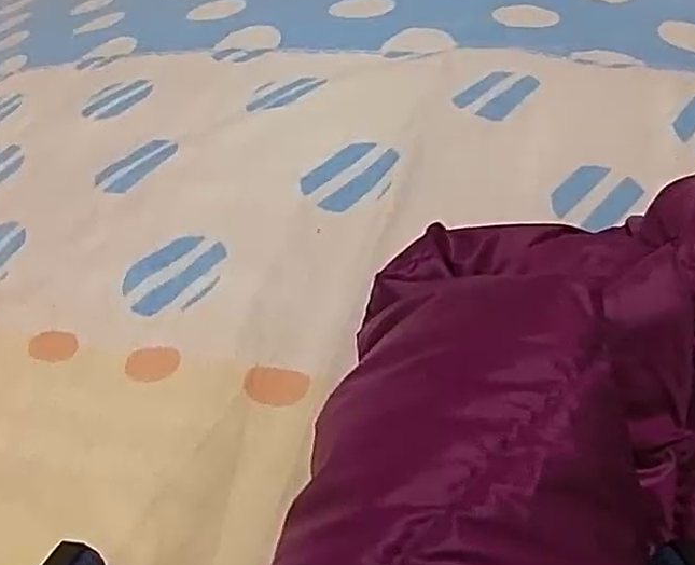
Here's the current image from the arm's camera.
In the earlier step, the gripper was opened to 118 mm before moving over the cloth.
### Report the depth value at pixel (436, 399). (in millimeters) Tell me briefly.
The camera is separated from pixel (436, 399) by 104mm.

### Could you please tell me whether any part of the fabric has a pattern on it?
Yes, the light fabric has a printed pattern.

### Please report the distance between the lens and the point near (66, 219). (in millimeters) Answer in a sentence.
The range from the camera to the point near (66, 219) is 200mm.

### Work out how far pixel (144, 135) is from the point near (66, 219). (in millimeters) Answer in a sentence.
The actual distance between pixel (144, 135) and the point near (66, 219) is close to 46mm.

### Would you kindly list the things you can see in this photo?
I can see a shiny purple padded item, a patterned cloth, and dark gripper tips at the bottom edge.

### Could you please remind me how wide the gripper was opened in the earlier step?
118 mm

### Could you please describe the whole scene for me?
A glossy, padded purple item that looks like a puffer garment lies at the lower right on a printed cloth. The cloth has blue, cream and yellow areas decorated with striped blue ovals, pale spots and orange dots. Dark tips, probably the gripper's, show at the bottom corners.

